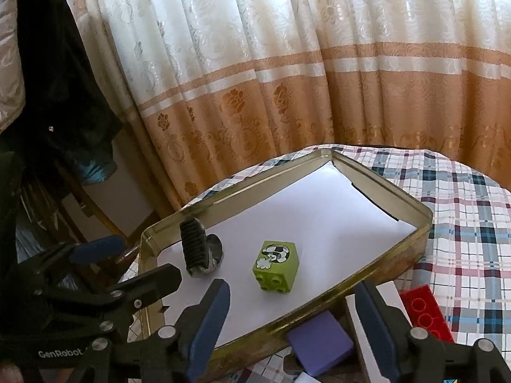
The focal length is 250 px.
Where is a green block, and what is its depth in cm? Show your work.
Position in the image: (277, 266)
Edge pixels: (271, 291), (280, 241)
Size in the image = sqrt((280 - 271)**2 + (291 - 241)**2) = 51 px
True size ~ 4.9 cm
Distance = focal length * true size / size in the image = 250 * 4.9 / 51 = 24.0 cm
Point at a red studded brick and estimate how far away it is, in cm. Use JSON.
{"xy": [424, 312], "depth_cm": 16.7}
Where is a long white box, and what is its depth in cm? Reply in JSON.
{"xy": [366, 360], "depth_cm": 13.7}
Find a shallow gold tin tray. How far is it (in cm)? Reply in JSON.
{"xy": [388, 260], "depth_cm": 19.0}
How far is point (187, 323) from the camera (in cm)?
7.9
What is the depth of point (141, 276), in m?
0.117
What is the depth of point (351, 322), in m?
0.166
